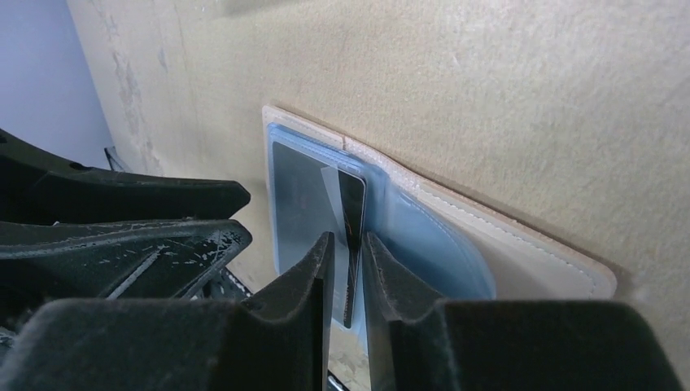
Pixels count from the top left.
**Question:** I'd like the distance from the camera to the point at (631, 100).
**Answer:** Roughly 0.075 metres.

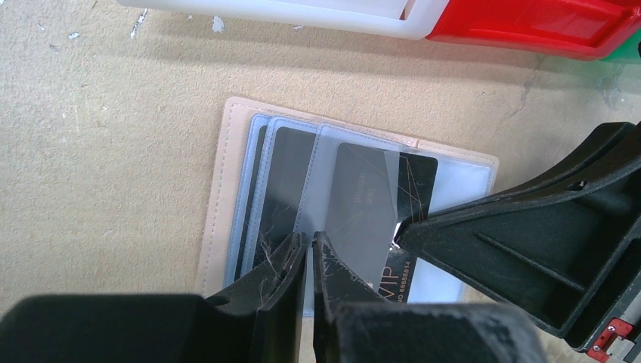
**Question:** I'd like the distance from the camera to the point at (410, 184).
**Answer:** Roughly 0.172 metres.

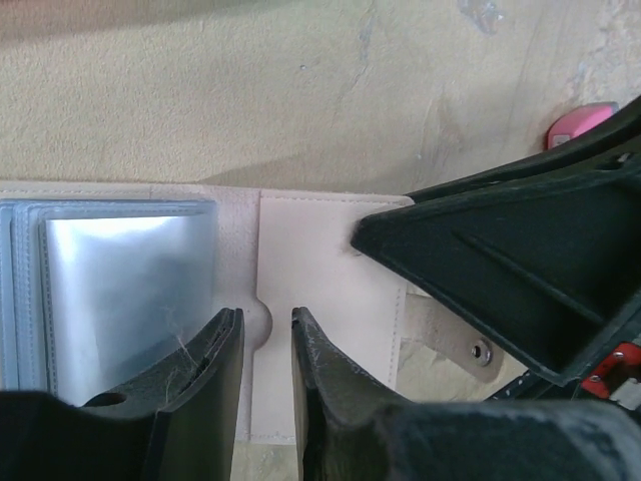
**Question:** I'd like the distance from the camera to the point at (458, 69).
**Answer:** Roughly 0.233 metres.

